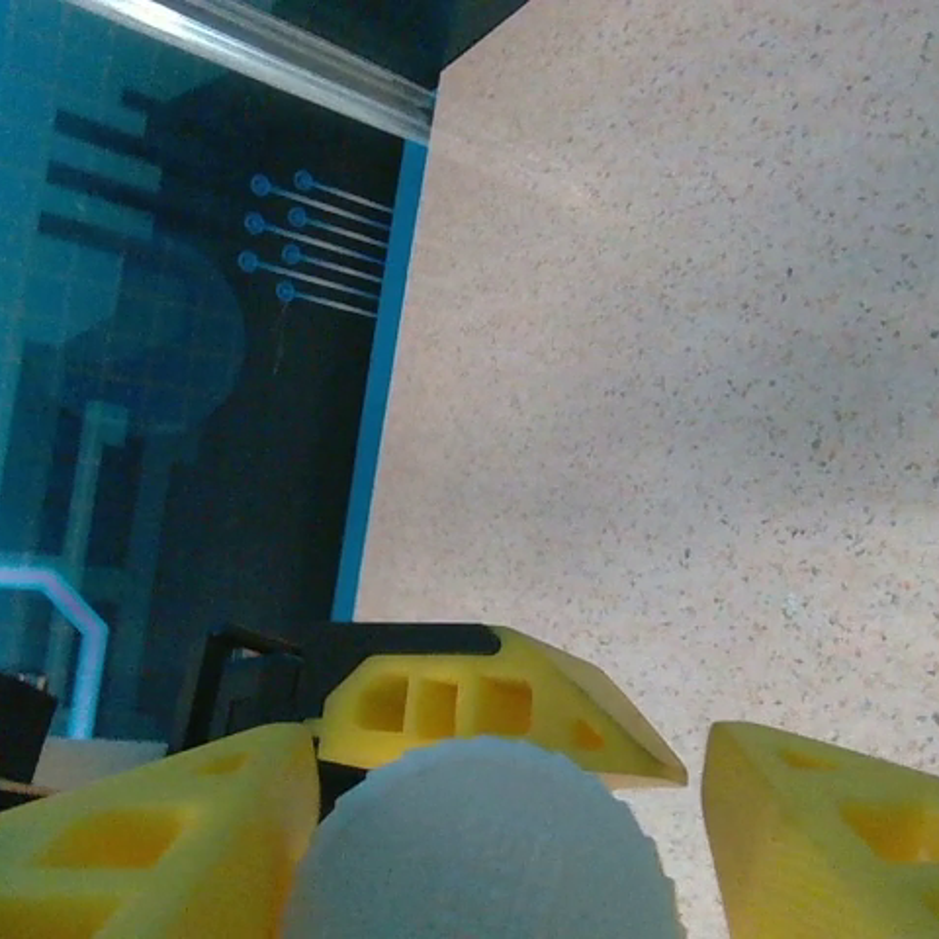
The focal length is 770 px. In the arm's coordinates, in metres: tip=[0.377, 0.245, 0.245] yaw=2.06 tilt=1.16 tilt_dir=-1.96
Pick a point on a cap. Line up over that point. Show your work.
Cap: at (478, 842)
Going straight down, the gripper lands at: (509, 761)
Error right in the picture ≈ 0.009 m, after correcting for the viewing angle (in raw pixels, the point is left of the landing spot)
Error up in the picture ≈ -0.007 m
Picture right, in the arm's axes = (cos(yaw), sin(yaw)) = (cos(2.06), sin(2.06)) = (-0.470, 0.883)
Picture up, in the arm's axes = (-sin(yaw), cos(yaw)) = (-0.883, -0.470)
Move = error right · picture right + error up · picture up = 0.009 · (-0.470, 0.883) + (-0.007) · (-0.883, -0.470) = (0.002, 0.011) m
Goal = tip + move = (0.377, 0.245) + (0.002, 0.011) = (0.379, 0.256) m
Length of the move = √(0.002² + 0.011²) = 0.011 m
Already lined up (within 0.02 m)? 0.011 < 0.02, so yes
